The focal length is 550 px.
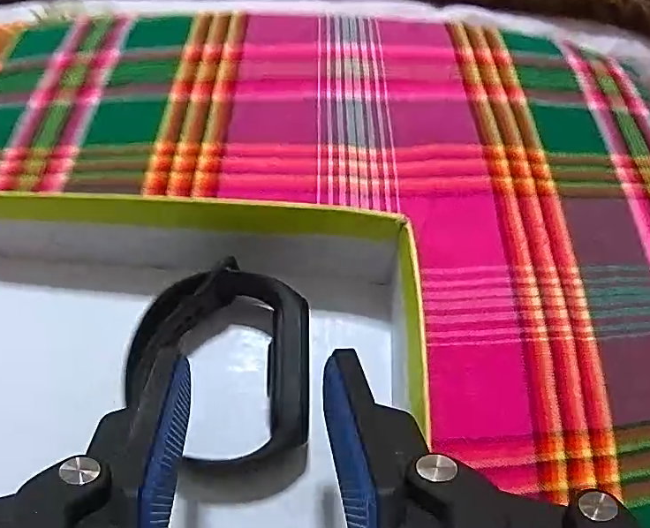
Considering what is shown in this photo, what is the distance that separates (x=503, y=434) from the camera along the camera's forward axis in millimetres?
159

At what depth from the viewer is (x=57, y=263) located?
0.587 ft

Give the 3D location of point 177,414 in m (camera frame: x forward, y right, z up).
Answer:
(0.104, -0.029, -0.031)

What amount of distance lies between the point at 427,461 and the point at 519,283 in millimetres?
120

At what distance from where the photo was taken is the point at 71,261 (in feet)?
0.584

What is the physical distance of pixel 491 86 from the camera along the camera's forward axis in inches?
9.81

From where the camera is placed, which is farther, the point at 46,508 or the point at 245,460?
the point at 245,460

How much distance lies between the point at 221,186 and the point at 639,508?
19.4 cm

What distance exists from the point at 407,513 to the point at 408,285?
86mm

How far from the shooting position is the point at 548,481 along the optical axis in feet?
0.490

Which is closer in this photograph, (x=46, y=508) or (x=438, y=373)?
(x=46, y=508)

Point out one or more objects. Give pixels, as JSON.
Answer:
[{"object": "black band", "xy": [248, 372]}]

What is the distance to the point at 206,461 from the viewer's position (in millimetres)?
140

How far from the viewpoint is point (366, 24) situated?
0.911 ft

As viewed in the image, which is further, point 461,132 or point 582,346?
point 461,132

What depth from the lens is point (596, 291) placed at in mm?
188

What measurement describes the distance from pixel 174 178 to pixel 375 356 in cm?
10.7

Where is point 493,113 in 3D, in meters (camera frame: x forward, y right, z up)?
(0.238, 0.080, 0.068)
